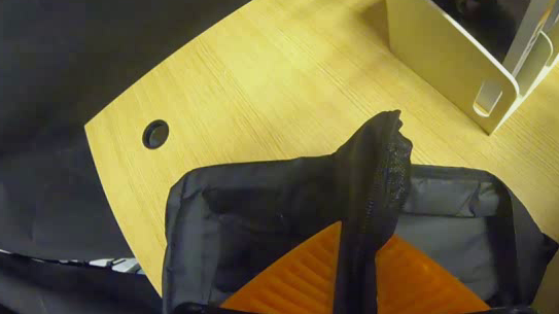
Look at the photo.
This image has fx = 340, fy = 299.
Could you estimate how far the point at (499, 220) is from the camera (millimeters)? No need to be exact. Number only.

316

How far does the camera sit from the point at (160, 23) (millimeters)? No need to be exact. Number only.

514

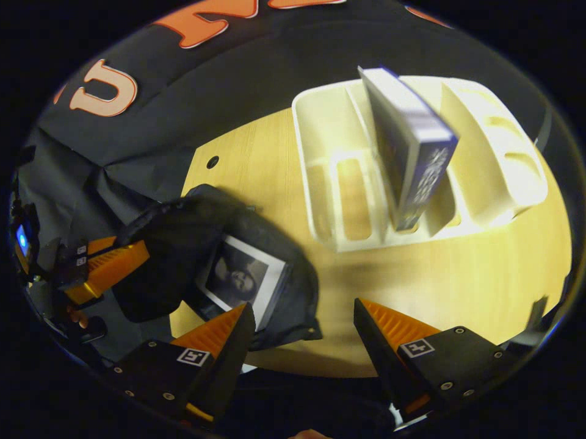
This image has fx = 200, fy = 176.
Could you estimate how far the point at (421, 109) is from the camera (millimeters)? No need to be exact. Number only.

93

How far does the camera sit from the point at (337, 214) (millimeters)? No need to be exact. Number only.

341

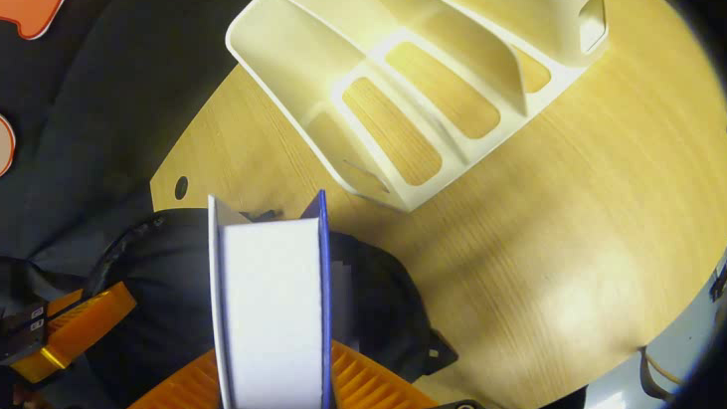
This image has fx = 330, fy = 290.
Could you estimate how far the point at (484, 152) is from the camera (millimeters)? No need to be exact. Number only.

311

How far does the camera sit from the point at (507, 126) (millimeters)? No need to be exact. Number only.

299

